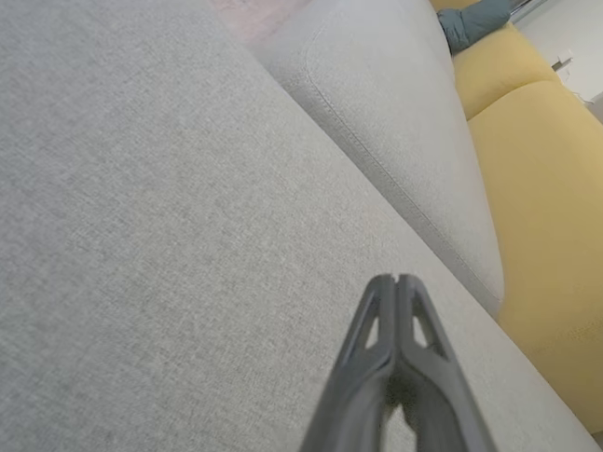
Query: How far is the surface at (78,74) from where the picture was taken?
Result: Approx. 24.5 centimeters
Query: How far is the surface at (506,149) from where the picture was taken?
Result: Approx. 124.2 centimeters
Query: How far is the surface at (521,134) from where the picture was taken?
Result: Approx. 124.4 centimeters
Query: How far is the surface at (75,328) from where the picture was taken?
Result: Approx. 17.6 centimeters
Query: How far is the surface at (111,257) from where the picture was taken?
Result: Approx. 20.0 centimeters
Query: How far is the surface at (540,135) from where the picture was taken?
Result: Approx. 116.8 centimeters
